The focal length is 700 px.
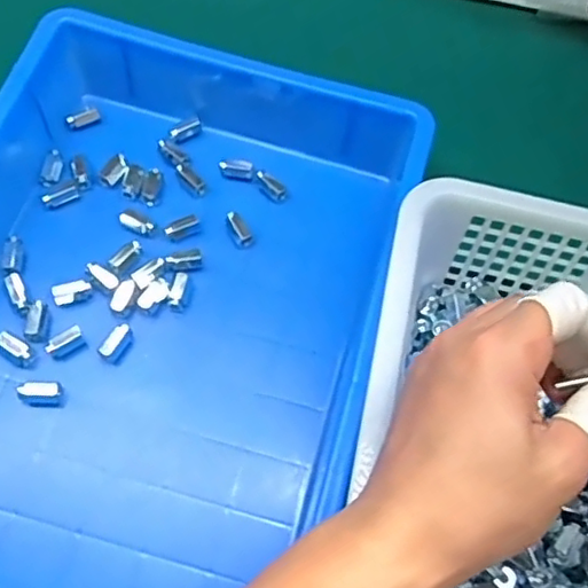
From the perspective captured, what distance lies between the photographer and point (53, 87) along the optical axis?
44.5cm

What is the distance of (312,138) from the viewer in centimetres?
46.0

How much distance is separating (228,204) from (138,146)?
73 mm

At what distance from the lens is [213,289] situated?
0.419 metres

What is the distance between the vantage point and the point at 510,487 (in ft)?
0.753

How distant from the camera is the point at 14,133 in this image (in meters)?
0.416

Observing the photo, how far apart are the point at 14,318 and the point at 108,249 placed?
0.067m

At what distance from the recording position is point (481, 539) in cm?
23.0

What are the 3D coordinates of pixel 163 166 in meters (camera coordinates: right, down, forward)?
(-0.084, -0.082, 0.453)

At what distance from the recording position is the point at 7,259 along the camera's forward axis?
413 millimetres

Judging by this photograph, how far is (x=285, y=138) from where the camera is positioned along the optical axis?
46.5cm

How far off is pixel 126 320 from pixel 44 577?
0.144m

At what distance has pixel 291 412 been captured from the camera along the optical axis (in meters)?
0.393

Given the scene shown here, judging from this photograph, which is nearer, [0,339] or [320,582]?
[320,582]

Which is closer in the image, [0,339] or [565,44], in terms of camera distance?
[0,339]

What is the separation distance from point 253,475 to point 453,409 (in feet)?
0.546

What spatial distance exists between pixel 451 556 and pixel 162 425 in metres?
0.203

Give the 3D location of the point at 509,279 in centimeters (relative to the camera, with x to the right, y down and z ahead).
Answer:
(12.6, -0.9, 40.9)

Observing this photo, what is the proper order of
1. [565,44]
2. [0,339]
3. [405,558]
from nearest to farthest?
[405,558], [0,339], [565,44]

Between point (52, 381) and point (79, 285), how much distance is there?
2.30 inches

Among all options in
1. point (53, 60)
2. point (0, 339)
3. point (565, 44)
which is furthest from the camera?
point (565, 44)

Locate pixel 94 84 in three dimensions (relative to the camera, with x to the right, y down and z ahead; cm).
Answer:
(-13.1, -13.8, 46.6)

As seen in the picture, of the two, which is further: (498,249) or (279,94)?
(279,94)
